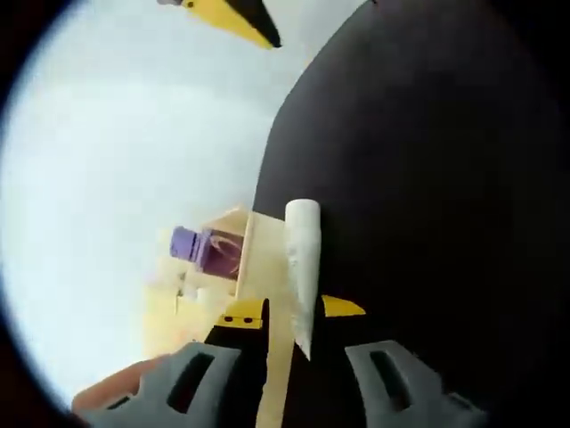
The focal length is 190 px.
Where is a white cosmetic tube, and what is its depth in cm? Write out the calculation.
Location: (303, 259)
Opposite edges: (289, 279), (318, 279)
Apparent size = 318 - 289 = 29 px
Physical size ≈ 2.0 cm
Depth = focal length · physical size / apparent size = 190 · 2.0 / 29 = 13.1 cm
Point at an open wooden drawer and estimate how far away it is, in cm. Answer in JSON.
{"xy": [258, 267], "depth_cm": 13.7}
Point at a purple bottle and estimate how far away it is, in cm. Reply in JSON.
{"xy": [209, 249], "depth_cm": 14.3}
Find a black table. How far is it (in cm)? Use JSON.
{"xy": [427, 178], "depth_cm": 7.3}
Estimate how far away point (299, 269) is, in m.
0.122
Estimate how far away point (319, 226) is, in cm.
13.5
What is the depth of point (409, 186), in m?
0.083
